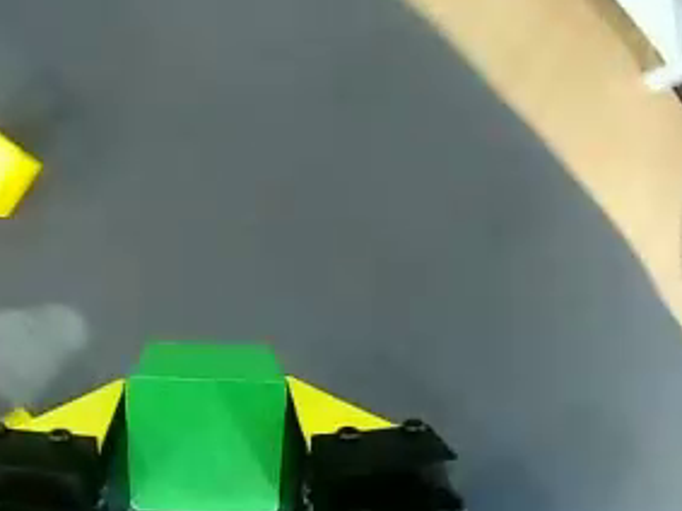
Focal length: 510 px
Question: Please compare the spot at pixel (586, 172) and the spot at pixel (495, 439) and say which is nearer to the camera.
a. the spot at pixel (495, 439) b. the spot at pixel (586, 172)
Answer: a

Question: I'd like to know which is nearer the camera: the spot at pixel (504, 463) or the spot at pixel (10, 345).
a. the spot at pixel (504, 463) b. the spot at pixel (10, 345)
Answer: b

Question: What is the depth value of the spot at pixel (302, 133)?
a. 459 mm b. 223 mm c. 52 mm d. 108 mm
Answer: b

